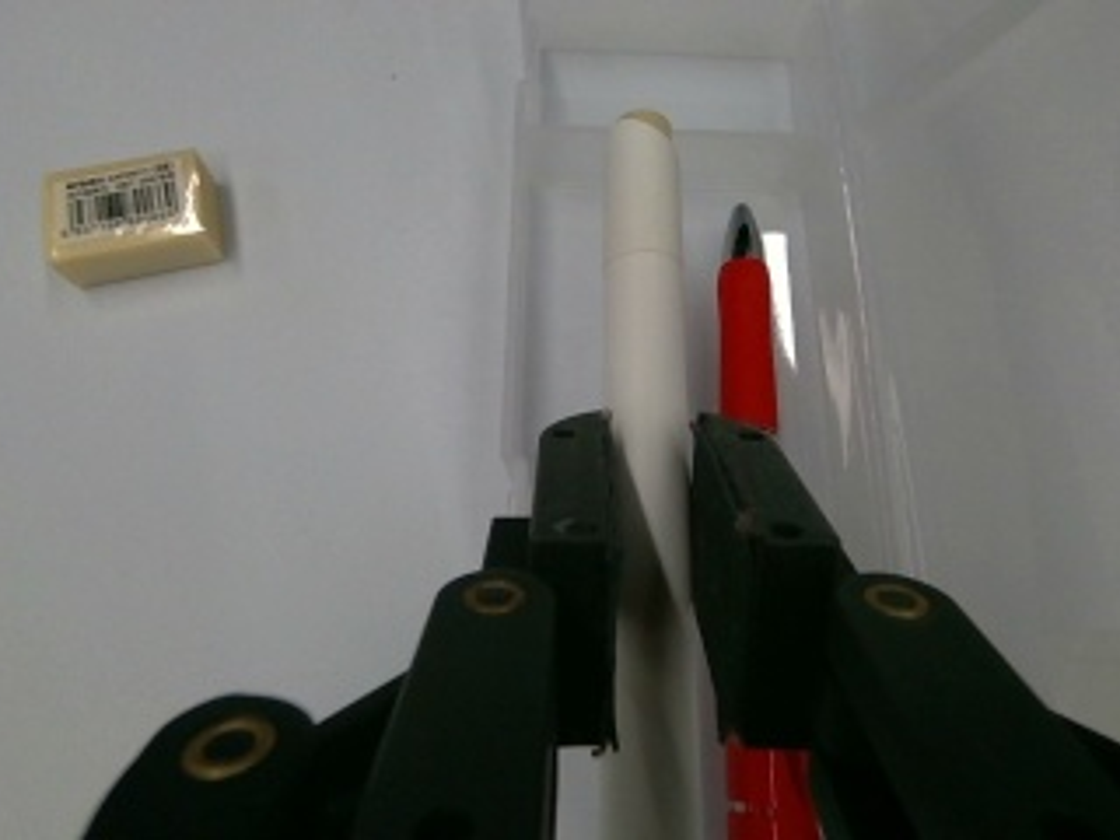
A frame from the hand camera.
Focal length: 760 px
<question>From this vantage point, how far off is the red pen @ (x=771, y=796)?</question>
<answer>12.4 centimeters</answer>
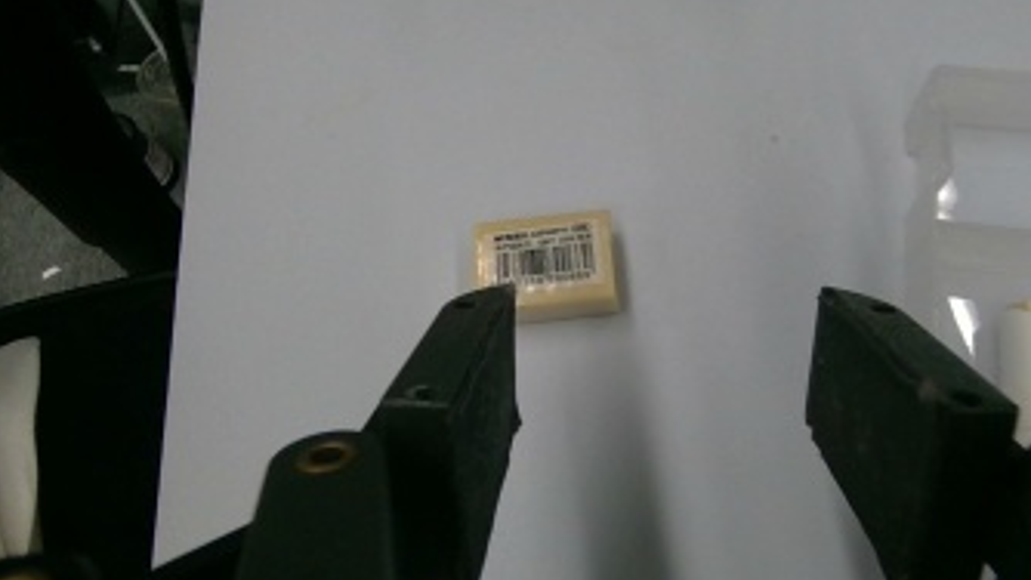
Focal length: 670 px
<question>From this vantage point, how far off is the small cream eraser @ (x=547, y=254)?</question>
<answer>15.5 centimeters</answer>
